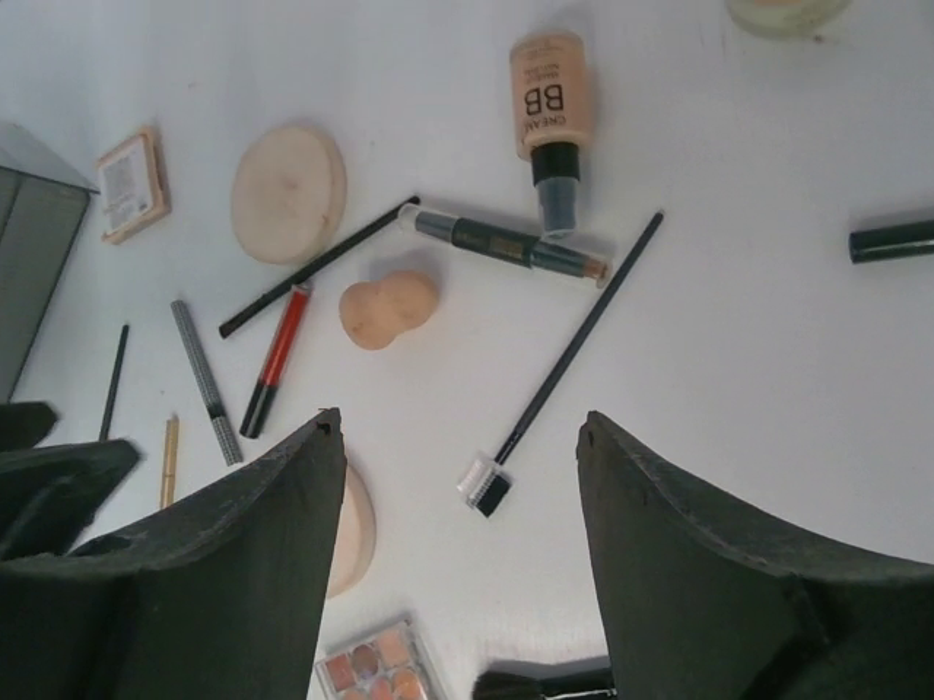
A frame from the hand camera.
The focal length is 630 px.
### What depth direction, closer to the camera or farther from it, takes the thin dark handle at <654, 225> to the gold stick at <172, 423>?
Farther

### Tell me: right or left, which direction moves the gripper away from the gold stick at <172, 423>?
Right

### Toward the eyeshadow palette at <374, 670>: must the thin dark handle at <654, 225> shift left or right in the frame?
Left

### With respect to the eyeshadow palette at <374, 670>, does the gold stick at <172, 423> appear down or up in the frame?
Up

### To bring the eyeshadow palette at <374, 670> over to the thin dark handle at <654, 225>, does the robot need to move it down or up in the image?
Up

